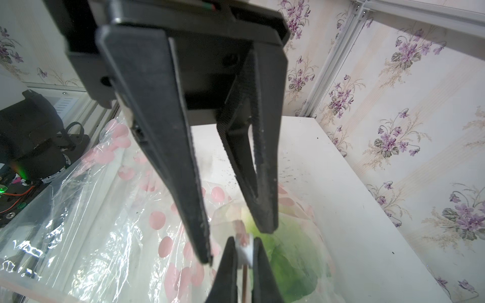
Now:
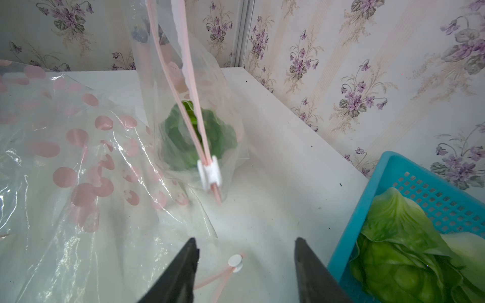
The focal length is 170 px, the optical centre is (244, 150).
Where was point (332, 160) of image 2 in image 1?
[421, 283]
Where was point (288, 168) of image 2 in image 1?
[361, 279]
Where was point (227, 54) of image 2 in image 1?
[300, 102]
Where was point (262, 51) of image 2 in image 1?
[342, 110]
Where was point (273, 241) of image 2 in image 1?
out of view
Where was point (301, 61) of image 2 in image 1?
[392, 139]
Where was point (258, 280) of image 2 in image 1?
out of view
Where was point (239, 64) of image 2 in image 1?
[311, 113]
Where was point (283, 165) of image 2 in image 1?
[355, 273]
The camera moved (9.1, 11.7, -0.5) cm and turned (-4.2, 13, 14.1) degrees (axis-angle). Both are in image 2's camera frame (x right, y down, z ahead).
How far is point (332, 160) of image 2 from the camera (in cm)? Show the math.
Same point in image 1: (421, 283)
Lens distortion: small, but non-square pixels can throw off triangulation
Depth by eye ≈ 45.5 cm
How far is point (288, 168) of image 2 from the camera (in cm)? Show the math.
Same point in image 1: (361, 279)
Lens distortion: small, but non-square pixels can throw off triangulation
Depth by eye ≈ 40.1 cm
